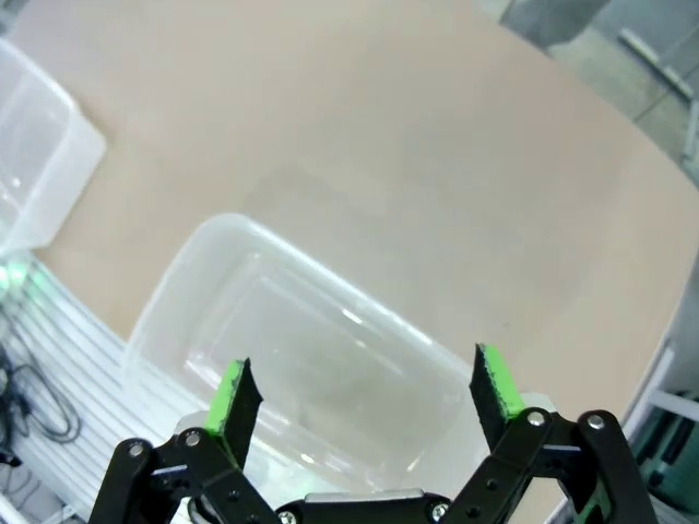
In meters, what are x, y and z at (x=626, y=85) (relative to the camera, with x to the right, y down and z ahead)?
(1.268, -0.844, 1.361)

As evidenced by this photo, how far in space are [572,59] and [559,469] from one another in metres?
1.814

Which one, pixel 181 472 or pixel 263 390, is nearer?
pixel 181 472

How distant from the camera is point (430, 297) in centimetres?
42.0

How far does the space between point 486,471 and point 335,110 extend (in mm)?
422

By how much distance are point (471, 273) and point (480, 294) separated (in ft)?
0.082

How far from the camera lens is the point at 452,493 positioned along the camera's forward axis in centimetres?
41.2

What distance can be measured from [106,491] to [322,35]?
50.3cm

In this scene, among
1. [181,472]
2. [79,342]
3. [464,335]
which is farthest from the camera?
[79,342]

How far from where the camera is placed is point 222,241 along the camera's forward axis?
0.426m

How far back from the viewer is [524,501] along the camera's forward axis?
0.407 metres

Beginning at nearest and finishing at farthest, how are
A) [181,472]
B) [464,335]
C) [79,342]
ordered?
1. [181,472]
2. [464,335]
3. [79,342]

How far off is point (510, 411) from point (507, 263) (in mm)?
347

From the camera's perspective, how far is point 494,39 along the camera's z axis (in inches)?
17.06

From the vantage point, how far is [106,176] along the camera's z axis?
1.419ft

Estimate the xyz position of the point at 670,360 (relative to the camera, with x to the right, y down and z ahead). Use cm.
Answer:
(127.6, 36.3, 118.1)

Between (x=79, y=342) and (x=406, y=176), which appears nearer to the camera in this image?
(x=406, y=176)

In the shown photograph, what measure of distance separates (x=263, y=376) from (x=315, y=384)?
5.7 centimetres

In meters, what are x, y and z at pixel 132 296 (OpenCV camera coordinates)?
(-0.260, 0.032, 0.425)

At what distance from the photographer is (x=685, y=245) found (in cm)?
41.5

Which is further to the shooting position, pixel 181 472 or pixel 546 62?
pixel 546 62

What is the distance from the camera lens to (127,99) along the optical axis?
437mm

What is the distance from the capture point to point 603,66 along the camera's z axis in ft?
4.478
